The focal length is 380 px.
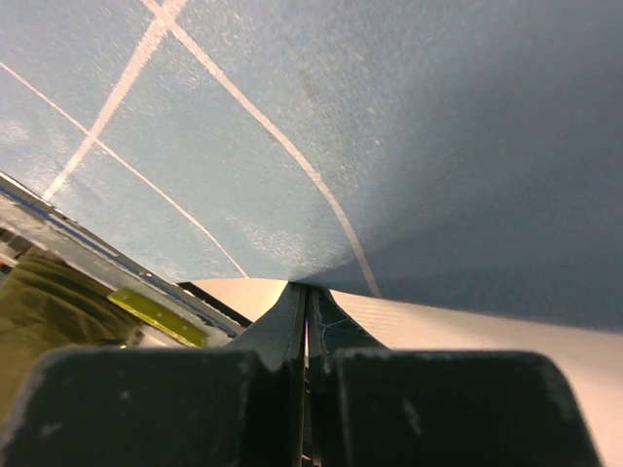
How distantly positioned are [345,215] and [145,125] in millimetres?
64

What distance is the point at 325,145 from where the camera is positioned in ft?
0.279

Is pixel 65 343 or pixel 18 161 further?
pixel 65 343

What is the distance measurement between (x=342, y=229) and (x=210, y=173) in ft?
0.142

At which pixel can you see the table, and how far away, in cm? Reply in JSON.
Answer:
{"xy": [467, 326], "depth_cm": 13.6}

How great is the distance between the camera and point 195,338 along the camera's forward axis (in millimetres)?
611

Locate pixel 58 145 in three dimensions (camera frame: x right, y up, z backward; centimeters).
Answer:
(-9.9, 3.5, -14.8)

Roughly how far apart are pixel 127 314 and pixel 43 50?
3.522 feet

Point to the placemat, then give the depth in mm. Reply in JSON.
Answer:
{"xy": [390, 127], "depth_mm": 74}

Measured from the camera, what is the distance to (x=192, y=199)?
13.4 cm

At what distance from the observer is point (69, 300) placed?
39.20 inches

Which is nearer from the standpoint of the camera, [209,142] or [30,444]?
[30,444]

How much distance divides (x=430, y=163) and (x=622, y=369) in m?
0.089

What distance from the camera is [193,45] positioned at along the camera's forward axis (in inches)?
3.09

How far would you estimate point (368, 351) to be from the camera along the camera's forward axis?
0.034 m

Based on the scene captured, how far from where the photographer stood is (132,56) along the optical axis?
8.9cm

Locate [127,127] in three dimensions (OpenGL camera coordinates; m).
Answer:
(-0.057, 0.033, -0.116)

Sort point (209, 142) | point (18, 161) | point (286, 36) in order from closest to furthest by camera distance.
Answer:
point (286, 36) < point (209, 142) < point (18, 161)

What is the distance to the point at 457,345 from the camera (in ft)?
0.505
